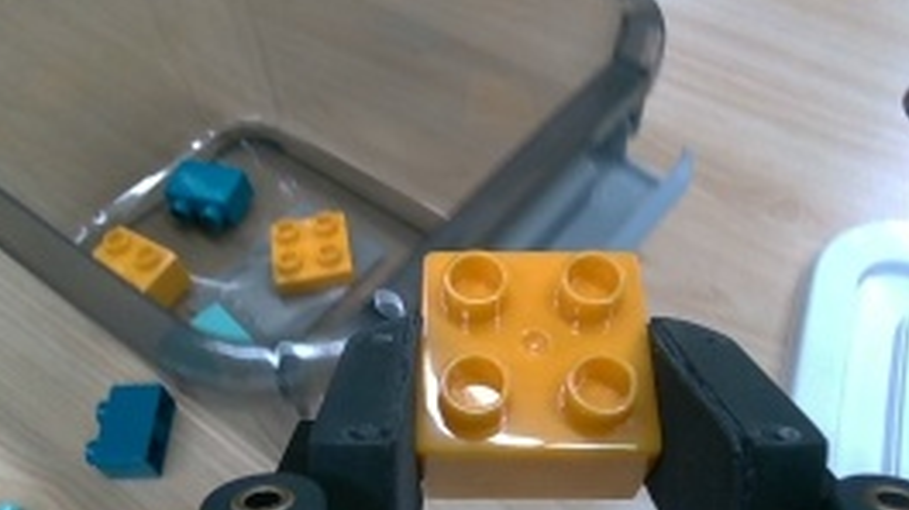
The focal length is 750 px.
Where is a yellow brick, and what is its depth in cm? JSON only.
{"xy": [142, 260], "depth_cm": 29.2}
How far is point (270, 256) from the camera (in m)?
0.32
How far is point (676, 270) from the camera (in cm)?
31.1
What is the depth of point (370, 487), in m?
0.07
